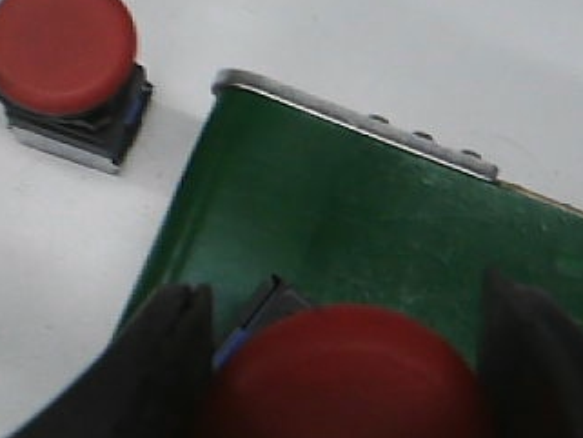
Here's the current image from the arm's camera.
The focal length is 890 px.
- nearest pick (pixel (186, 248), pixel (316, 408)): Pixel (316, 408).
- sensor-to-pixel (293, 200) distance: 0.233 m.
- estimated depth of pixel (358, 360): 0.110 m.
- pixel (567, 264) distance to camera: 0.238 m.
- estimated depth of pixel (415, 155): 0.238 m.
